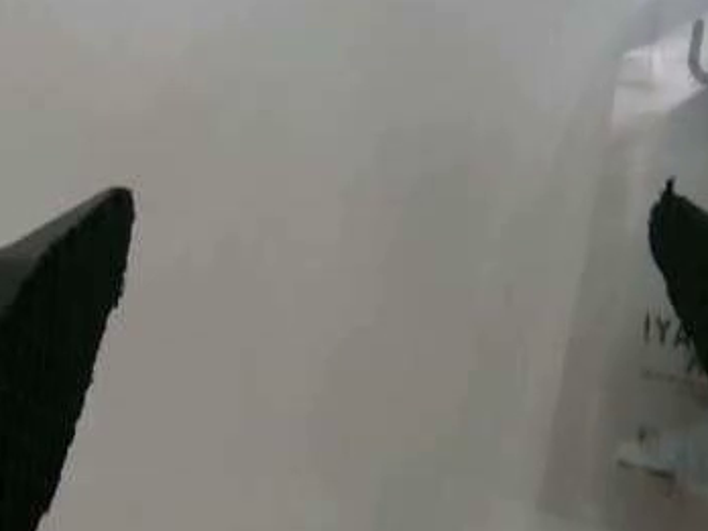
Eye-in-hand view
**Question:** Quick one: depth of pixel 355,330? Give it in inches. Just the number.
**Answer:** 20.8

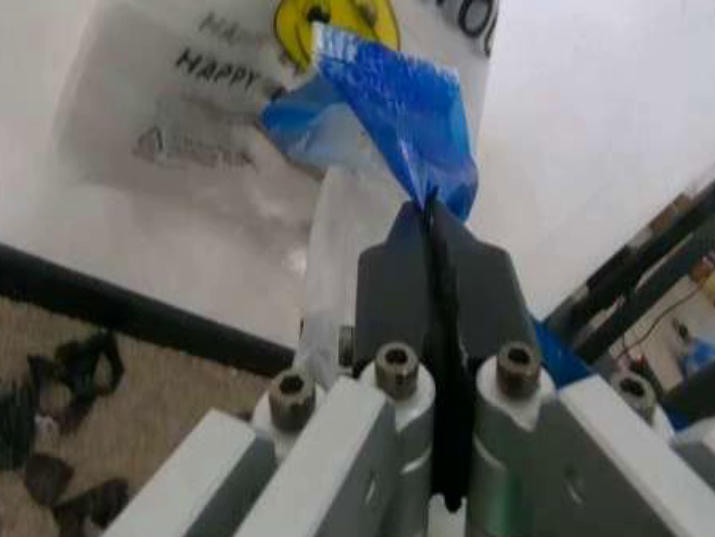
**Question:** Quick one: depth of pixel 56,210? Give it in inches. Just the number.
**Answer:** 19.1

